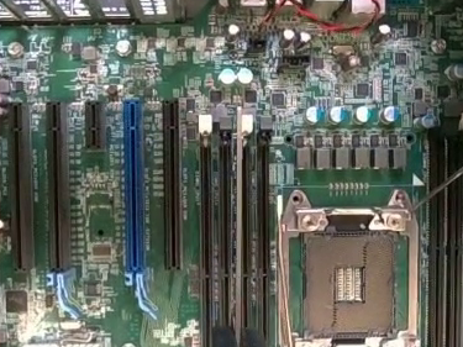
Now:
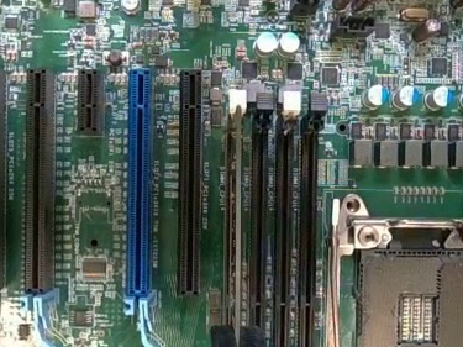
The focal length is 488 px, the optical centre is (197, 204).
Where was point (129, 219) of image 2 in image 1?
[126, 213]
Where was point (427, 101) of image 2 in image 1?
[353, 117]
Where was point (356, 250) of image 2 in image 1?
[300, 233]
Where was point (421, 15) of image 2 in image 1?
[347, 50]
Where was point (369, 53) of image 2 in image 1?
[308, 81]
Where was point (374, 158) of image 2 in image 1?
[312, 162]
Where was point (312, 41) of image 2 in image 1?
[264, 73]
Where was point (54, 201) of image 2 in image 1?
[69, 201]
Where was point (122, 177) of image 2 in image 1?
[121, 181]
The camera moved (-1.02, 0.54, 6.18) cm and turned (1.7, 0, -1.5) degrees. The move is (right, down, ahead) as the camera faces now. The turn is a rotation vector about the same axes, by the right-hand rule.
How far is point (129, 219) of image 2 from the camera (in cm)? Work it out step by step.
In image 1: (126, 213)
Lens distortion: small
With the camera's turn undone = (126, 213) rotated by (-1.7, 0, 1.5) degrees = (126, 226)
Parallax in y = 226 - 219 = 7 px, too small to triangulate
Depth: about 19.6 cm
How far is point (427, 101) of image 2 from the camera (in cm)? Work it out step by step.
In image 1: (353, 117)
Lens distortion: small
With the camera's turn undone = (353, 117) rotated by (-1.7, 0, 1.5) degrees = (354, 136)
Parallax in x = 354 - 427 = -73 px
Pixels from centre = 354 - 197 = 157 px
Depth = (focal length * move right - pixels from centre * move ahead) / parallax = (488 * (-1.02) - 157 * 6.18) / (-73) = (-497.76 - 970.26) / (-73) = -1468.02 / (-73) = 20.1 cm
